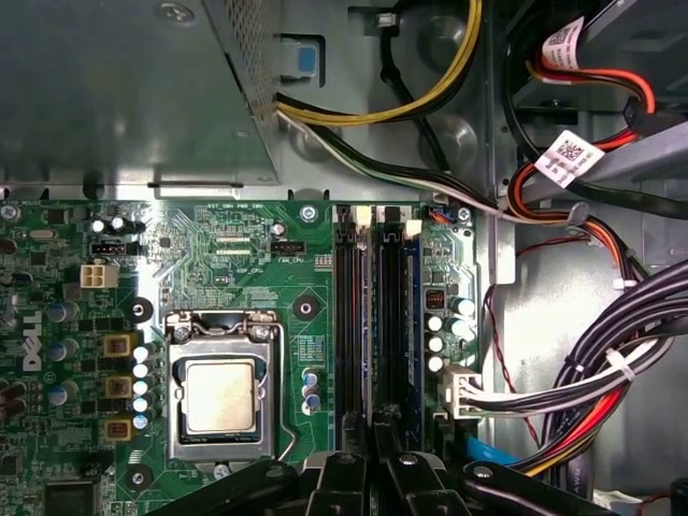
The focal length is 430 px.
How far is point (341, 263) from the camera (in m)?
0.19
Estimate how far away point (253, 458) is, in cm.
18.8
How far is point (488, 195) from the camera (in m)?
0.21
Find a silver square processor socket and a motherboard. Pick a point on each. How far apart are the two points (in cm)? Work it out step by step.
Silver square processor socket: at (226, 378), depth ≈ 18.8 cm
Motherboard: at (189, 341), depth ≈ 18.9 cm
Offset in the image plane ≈ 2.3 cm
Depth offset = 18.9 − 18.8 = 0.1 cm
Straight-line distance = √(offset in the image plane² + depth offset²) = √(2.3² + 0.1²) = 2.3 cm
